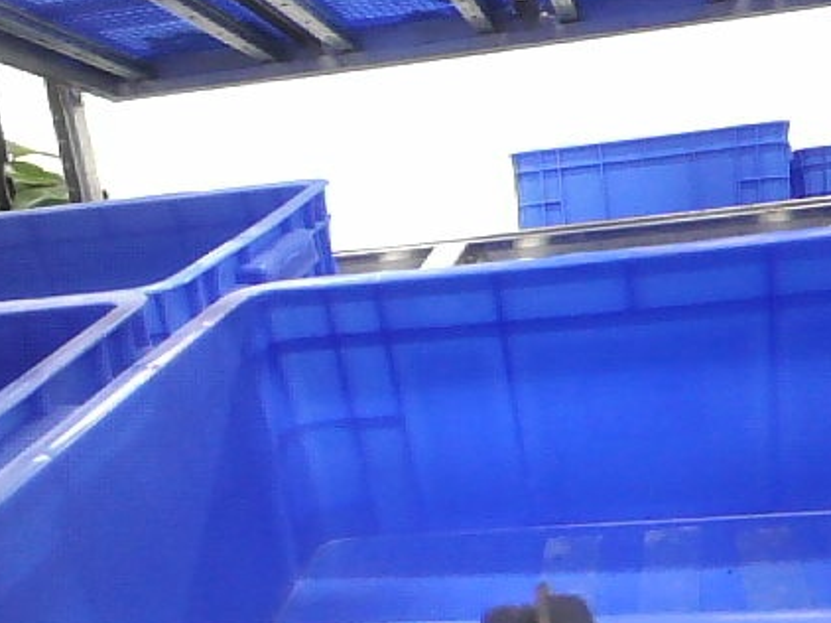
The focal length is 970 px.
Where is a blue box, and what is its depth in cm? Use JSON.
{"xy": [741, 164], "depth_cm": 148.2}
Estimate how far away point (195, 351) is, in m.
0.46
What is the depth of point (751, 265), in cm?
48.4
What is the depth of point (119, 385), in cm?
40.9
